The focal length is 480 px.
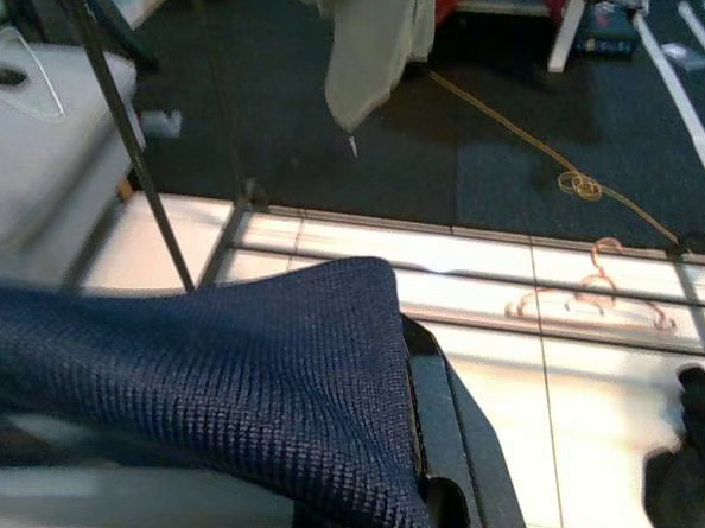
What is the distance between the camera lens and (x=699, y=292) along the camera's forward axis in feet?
3.336

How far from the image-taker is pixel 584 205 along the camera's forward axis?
1169 mm

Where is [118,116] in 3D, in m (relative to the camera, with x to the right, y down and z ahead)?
(-0.290, -0.182, 0.584)

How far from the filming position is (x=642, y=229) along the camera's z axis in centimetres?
112.1

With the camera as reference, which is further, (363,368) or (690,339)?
(690,339)

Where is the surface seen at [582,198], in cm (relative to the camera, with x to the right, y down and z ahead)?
(56.4, -16.0, 118.5)

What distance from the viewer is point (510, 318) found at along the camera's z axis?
3.209ft

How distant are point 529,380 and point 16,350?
0.949 metres

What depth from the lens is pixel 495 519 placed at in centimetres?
6.3

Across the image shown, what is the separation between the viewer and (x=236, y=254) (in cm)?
105.0

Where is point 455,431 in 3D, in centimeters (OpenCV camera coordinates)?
(1.5, 2.5, 7.2)

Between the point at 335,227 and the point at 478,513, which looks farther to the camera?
the point at 335,227

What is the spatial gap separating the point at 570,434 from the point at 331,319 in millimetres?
907

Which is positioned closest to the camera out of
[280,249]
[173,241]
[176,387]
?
[176,387]

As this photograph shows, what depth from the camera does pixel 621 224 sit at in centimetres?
112.9

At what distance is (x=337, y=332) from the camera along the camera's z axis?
0.261ft

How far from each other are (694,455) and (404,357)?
0.956 meters

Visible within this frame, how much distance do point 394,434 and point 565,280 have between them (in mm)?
1067

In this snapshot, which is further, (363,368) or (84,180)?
(84,180)

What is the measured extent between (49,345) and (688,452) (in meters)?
0.997

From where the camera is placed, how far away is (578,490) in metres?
0.797

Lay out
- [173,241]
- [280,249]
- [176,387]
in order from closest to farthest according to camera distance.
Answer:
[176,387], [173,241], [280,249]

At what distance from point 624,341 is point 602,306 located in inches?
3.25
